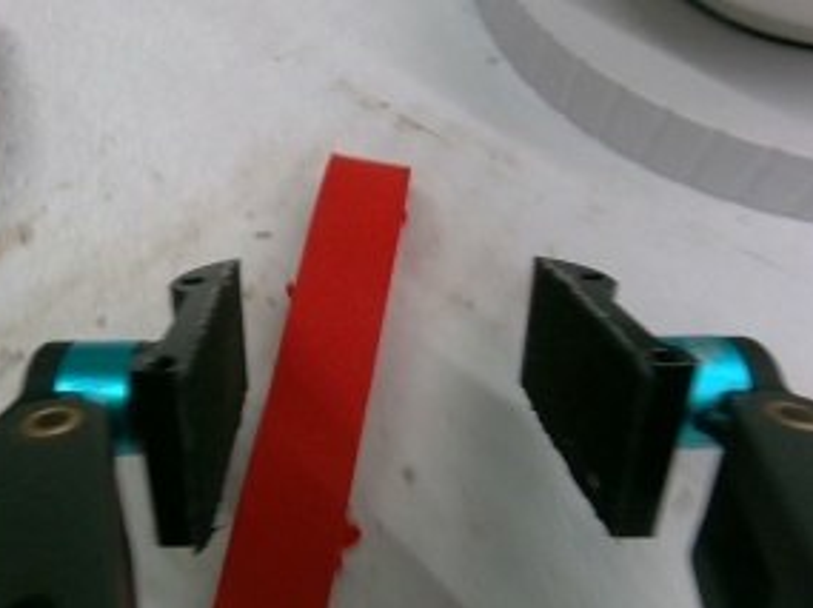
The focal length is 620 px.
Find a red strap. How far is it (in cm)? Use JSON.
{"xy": [323, 415], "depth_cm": 8.2}
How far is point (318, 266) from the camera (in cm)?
9.1
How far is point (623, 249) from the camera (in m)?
0.122
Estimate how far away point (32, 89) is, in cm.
15.8
